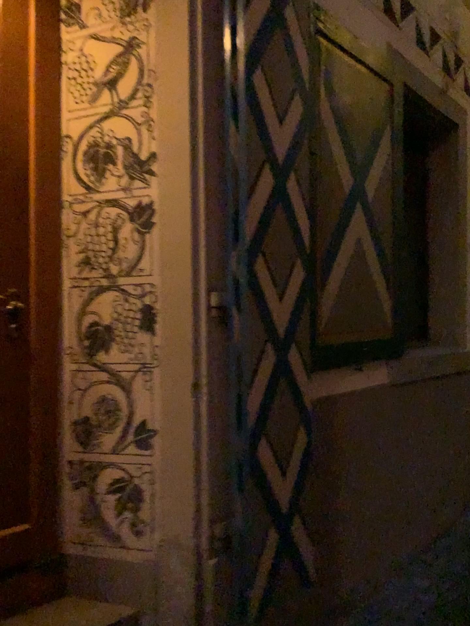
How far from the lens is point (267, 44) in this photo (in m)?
1.75

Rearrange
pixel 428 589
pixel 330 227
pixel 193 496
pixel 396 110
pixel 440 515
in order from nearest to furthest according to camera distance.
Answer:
pixel 193 496 → pixel 330 227 → pixel 428 589 → pixel 396 110 → pixel 440 515

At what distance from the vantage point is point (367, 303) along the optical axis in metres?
2.45

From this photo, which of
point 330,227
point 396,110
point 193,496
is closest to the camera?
point 193,496

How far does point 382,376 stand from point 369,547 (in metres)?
0.81

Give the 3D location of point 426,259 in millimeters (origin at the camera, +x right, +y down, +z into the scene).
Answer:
(1349, -330, 3645)

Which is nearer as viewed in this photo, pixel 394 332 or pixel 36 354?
pixel 36 354

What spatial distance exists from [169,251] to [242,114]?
501mm

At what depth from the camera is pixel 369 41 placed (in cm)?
259

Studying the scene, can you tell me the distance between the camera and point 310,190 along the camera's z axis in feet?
6.75

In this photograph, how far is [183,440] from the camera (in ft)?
5.59

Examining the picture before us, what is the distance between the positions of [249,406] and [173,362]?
290mm

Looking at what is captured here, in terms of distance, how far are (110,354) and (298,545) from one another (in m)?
0.97

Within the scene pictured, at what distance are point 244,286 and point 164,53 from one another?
0.84 meters

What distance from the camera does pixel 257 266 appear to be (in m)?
1.69

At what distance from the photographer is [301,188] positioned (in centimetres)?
192

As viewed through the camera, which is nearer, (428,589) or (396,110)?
(428,589)

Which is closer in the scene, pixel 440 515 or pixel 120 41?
pixel 120 41

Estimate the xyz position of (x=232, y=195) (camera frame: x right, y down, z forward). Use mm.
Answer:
(-5, -358, 1680)

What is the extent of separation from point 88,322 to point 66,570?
0.90 metres

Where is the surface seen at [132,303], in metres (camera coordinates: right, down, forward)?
(-0.36, -0.01, 1.82)

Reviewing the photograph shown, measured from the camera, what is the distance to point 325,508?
2.18m

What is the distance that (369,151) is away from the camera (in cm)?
251
